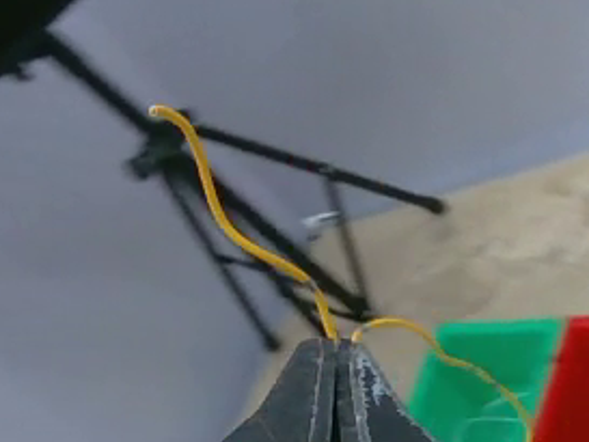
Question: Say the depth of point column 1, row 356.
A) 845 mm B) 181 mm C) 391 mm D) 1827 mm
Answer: A)

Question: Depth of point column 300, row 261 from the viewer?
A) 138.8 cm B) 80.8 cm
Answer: B)

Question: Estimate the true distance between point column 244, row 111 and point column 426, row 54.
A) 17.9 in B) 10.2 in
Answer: B)

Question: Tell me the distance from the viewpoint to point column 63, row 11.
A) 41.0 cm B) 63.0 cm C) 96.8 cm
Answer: B)

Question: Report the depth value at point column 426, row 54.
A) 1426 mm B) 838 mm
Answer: B)

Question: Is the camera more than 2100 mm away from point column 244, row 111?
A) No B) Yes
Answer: A)

